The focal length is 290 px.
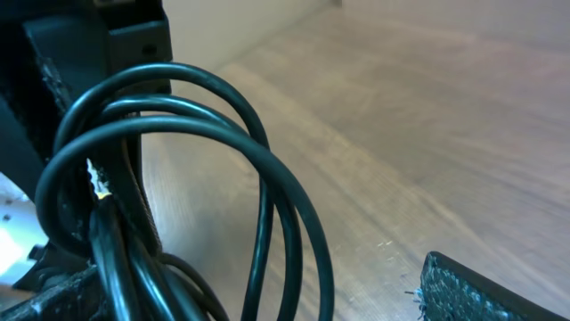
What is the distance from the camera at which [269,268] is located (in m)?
0.376

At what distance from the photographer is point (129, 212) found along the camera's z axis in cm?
9.2

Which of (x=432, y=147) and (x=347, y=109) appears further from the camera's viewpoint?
(x=347, y=109)

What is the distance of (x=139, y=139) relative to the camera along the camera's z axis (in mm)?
136

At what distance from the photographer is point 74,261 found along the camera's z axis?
28.7 cm

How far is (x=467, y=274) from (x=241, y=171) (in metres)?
0.462

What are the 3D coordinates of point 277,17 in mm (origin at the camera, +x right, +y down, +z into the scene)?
(-16, -433, 881)

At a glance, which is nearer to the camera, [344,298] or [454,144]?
[344,298]

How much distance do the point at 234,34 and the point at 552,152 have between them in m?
0.767

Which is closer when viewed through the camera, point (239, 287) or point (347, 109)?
point (239, 287)

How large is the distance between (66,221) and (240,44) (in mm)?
857

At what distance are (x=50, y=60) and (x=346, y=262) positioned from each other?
33.9cm

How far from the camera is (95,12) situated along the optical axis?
9.2 centimetres

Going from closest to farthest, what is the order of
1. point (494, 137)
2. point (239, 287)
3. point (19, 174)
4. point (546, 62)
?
point (19, 174) → point (239, 287) → point (494, 137) → point (546, 62)

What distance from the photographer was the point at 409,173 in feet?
1.337

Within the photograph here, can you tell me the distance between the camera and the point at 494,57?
0.517 meters

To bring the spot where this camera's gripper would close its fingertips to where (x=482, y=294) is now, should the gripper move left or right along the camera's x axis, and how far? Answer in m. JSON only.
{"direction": "right", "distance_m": 0.048}

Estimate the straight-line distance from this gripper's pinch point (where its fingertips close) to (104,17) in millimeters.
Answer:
109

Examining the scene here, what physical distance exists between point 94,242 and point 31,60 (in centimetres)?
6.1

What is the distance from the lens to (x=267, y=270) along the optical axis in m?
0.375

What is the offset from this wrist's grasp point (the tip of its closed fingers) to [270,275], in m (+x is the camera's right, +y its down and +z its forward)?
(-0.015, 0.115, 0.274)

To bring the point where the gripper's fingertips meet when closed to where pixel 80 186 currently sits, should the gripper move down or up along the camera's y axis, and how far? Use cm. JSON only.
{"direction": "up", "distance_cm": 2.6}

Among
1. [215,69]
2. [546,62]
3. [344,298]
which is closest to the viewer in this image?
[344,298]

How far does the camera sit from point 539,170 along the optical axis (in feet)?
1.153

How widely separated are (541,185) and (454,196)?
93 millimetres

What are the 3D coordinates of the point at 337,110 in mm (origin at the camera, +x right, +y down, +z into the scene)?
(105, -94, 558)

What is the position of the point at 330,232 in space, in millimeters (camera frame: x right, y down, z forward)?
(64, 97, 385)
